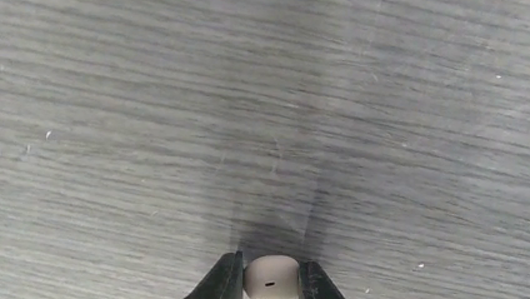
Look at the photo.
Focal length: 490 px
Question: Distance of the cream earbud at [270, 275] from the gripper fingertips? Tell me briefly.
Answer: From the fingertips, the distance to the cream earbud at [270, 275] comes to 0.3 cm.

